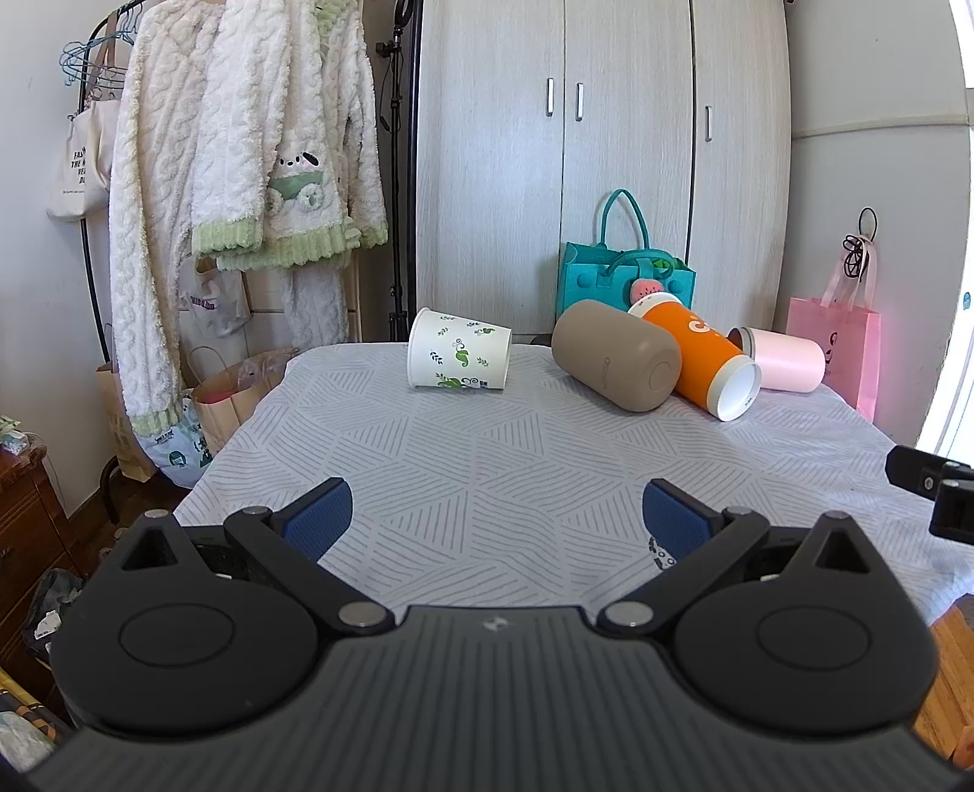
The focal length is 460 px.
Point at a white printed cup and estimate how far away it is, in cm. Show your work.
Location: (451, 350)
Endpoints: (408, 346), (509, 354)
Span in the image = √((509 - 408)² + (354 - 346)²) = 101 px
True span ≈ 8.2 cm
Depth = focal length × true span / span in the image = 460 × 8.2 / 101 = 37.3 cm
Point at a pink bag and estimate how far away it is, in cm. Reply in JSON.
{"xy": [844, 328], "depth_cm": 78.8}
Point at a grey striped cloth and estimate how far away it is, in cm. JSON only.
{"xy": [492, 499], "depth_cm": 26.2}
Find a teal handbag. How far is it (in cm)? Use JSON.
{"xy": [600, 273], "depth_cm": 87.9}
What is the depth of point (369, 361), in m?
0.44
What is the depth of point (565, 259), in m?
0.98
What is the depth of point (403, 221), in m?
1.11
